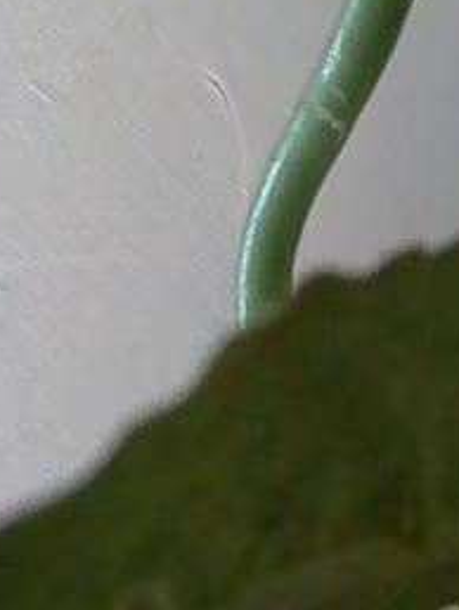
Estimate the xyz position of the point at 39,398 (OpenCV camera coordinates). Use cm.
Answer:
(-2.2, 1.1, 11.8)

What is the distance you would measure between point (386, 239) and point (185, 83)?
0.030 metres

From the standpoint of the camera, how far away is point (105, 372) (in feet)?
0.380

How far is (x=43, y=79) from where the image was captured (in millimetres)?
109

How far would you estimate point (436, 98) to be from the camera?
102 millimetres

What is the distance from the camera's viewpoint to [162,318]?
113 mm

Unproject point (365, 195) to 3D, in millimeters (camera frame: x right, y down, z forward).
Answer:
(16, -13, 106)

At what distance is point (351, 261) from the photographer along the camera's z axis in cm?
10.8

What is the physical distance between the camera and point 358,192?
10.6 cm

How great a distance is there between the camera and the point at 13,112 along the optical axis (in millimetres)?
110

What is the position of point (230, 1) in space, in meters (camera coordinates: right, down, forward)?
(0.000, -0.035, 0.103)

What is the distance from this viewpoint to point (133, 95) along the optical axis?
10.8cm

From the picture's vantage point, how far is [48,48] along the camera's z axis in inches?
4.24
